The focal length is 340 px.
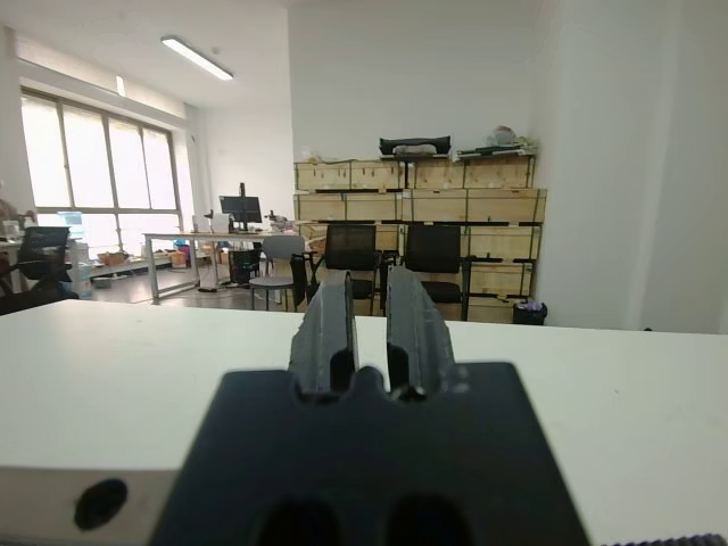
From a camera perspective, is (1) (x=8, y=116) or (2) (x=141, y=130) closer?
(1) (x=8, y=116)

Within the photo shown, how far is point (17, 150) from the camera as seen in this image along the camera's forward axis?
3118 mm

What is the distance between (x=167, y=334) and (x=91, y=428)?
27.4 centimetres

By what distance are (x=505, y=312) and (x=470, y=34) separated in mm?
2358

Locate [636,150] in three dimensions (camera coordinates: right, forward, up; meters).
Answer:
(1.606, 2.058, 0.869)

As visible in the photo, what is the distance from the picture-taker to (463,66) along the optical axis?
2.810m

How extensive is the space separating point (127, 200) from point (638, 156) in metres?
5.477

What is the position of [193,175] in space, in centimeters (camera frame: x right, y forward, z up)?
(-258.9, 479.8, 165.1)

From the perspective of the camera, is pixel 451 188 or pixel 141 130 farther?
pixel 141 130

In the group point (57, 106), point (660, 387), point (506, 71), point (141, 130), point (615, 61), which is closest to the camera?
point (660, 387)

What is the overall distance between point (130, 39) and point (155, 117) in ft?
4.023

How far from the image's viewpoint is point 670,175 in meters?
1.931

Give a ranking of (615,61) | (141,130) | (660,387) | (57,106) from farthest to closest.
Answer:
(141,130) → (57,106) → (615,61) → (660,387)

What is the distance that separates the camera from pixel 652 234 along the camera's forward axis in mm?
2030

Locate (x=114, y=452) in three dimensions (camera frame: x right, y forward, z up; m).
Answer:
(-0.225, 0.286, -0.138)

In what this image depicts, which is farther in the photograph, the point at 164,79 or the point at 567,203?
the point at 164,79

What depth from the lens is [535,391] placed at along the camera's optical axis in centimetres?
39.3

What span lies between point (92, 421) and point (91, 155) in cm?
528.6

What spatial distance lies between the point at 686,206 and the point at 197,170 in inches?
210.02

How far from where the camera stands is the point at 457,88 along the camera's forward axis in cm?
286.7

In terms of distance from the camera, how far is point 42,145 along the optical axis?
3607 mm

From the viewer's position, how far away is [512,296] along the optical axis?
10.026 ft

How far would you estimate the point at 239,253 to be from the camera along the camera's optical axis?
4016mm
